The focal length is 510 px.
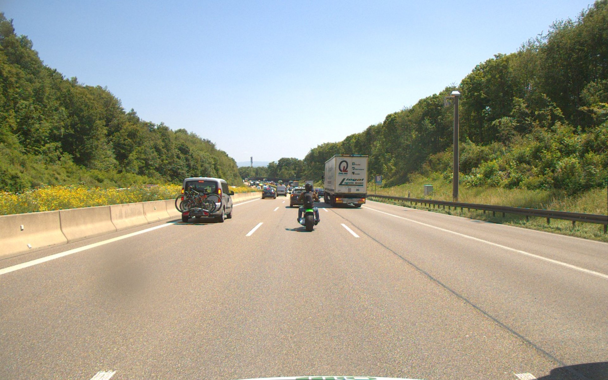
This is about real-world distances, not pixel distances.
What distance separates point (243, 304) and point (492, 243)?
10.1 m

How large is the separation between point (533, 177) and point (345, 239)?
22308 mm

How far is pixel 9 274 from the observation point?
28.6ft

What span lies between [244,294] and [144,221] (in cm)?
1353

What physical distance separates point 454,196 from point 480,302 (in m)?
33.1

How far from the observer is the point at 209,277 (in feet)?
28.1

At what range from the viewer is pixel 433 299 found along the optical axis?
23.2 ft

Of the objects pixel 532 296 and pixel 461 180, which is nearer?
pixel 532 296

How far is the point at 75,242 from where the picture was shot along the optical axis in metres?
13.5

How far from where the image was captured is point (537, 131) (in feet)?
128

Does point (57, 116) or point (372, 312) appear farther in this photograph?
point (57, 116)

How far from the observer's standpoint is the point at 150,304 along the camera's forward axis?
659 cm

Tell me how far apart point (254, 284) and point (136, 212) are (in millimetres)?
12607

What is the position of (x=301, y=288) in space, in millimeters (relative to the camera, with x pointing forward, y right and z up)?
(7716, -110, -1465)

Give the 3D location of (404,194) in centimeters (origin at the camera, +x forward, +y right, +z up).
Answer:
(5691, 1068, -81)

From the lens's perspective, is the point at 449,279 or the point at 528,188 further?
the point at 528,188

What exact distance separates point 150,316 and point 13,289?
292 cm

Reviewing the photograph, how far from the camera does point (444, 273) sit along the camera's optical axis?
9362 mm

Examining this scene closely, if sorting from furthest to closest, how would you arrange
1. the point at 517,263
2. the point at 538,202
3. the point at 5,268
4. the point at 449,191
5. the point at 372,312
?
the point at 449,191 → the point at 538,202 → the point at 517,263 → the point at 5,268 → the point at 372,312

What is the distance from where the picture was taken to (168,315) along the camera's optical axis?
20.0ft

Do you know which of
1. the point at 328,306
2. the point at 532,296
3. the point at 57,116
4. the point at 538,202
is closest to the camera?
the point at 328,306

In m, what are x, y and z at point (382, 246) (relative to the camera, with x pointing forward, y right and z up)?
(13.57, 1.94, -1.50)

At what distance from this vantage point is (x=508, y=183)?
35.8 m
